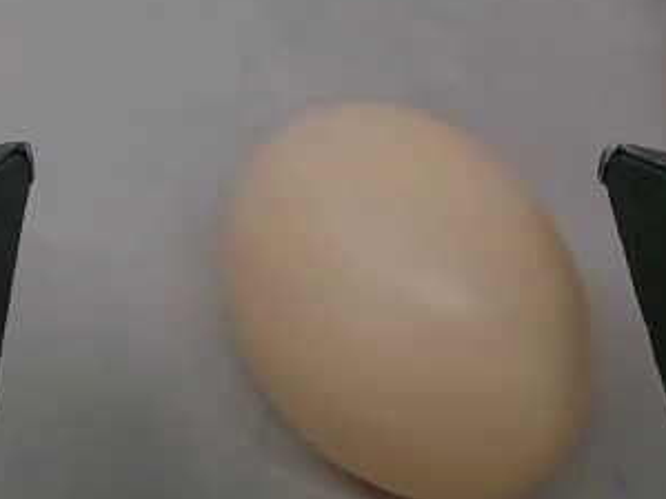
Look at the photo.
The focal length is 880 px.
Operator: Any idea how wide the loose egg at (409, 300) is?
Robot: 37 mm
